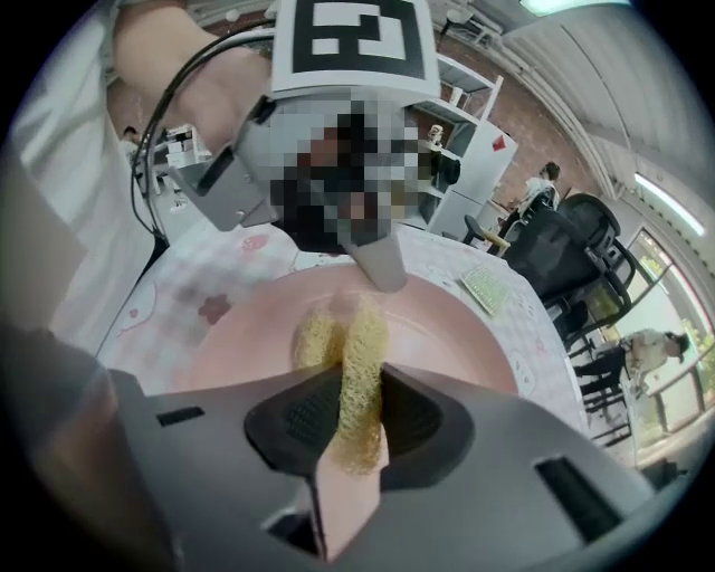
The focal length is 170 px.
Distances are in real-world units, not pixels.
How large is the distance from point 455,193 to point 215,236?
6.949 feet

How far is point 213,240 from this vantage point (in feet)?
0.606

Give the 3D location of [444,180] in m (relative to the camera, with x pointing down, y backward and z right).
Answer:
(-1.085, -1.561, 0.875)

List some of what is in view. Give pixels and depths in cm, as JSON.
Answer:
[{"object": "sponge", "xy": [355, 363], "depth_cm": 9.3}]

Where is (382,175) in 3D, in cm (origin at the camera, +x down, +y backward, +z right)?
(-4.9, -7.2, 0.9)

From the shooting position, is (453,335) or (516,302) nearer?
(453,335)

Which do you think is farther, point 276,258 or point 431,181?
point 431,181

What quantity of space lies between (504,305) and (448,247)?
0.170 meters

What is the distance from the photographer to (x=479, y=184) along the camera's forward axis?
1.519 metres

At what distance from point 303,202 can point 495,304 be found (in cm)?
30.7

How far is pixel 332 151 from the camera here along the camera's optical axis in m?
0.060

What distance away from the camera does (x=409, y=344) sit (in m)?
0.143

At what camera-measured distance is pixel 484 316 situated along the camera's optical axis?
22.8 centimetres

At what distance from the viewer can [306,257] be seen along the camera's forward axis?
212mm

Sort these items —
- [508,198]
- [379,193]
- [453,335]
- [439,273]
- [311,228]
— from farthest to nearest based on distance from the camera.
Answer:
[508,198]
[439,273]
[453,335]
[311,228]
[379,193]

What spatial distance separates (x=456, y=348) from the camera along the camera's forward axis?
0.136 meters

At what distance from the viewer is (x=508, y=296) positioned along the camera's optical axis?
0.956 feet

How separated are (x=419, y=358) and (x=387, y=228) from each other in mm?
114
